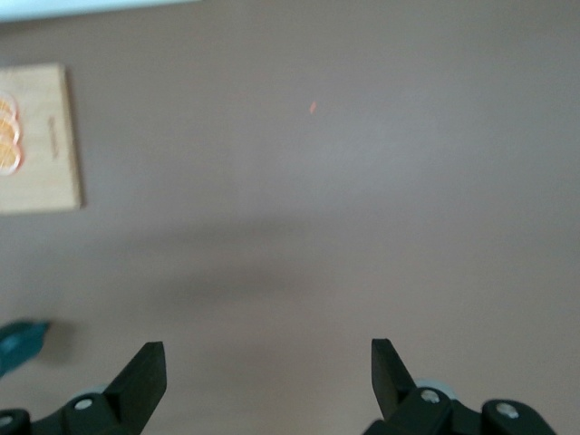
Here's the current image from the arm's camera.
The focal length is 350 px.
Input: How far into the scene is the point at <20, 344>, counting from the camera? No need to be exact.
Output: 572 mm
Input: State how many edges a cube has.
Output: 12 edges
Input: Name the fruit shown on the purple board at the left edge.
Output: The board is light wood-coloured; orange slices
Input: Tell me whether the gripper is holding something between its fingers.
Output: No, there is nothing between the gripper's fingers.
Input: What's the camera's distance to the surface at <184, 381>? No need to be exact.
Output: 638 mm
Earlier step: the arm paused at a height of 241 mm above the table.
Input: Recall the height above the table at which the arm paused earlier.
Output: 241 mm
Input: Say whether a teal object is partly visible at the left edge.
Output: Yes, it is
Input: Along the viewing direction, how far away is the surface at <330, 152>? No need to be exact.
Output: 575 mm
